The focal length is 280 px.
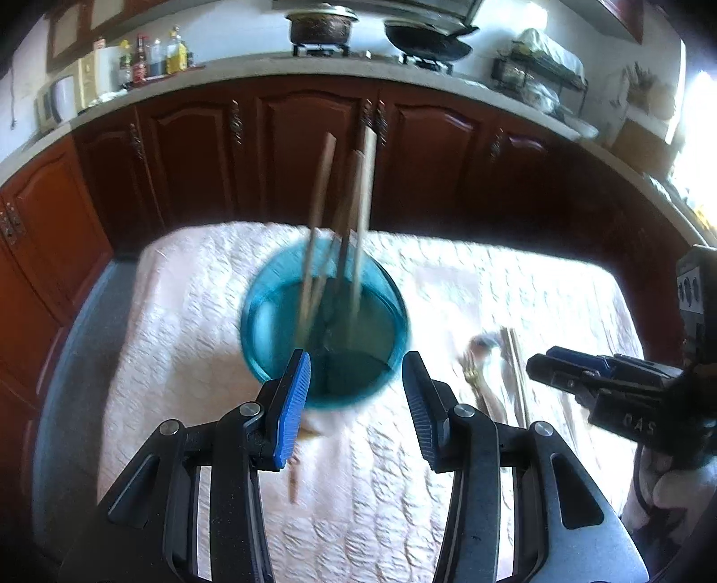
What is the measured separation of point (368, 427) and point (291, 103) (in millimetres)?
825

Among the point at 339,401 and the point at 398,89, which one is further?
the point at 398,89

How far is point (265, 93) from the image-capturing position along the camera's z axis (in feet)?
2.046

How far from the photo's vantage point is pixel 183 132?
66.1 cm

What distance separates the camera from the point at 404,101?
0.670 metres

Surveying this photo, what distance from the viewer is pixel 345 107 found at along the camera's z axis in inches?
26.87

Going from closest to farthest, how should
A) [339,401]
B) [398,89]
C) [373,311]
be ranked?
1. [339,401]
2. [373,311]
3. [398,89]

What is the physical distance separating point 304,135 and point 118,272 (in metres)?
1.080

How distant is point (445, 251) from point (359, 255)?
0.674 ft

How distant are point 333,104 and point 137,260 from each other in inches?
43.63

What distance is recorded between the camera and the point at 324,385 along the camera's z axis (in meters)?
0.187

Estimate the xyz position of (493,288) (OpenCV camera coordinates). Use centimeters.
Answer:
(20.4, -0.8, 37.0)

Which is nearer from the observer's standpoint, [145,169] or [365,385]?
[365,385]

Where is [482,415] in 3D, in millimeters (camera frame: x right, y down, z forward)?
(39, 37, 72)

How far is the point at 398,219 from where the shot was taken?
0.995 metres

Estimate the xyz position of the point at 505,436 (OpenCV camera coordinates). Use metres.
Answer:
(0.044, 0.041, 0.064)

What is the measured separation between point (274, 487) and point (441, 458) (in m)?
0.213

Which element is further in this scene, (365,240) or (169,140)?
(169,140)

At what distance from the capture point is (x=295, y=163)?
2.652 feet

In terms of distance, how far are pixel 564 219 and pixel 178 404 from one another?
1284mm

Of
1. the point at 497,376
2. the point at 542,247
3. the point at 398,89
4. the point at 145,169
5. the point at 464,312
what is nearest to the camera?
the point at 497,376

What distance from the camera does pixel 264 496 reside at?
0.626 feet

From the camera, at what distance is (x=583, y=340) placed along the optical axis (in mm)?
349
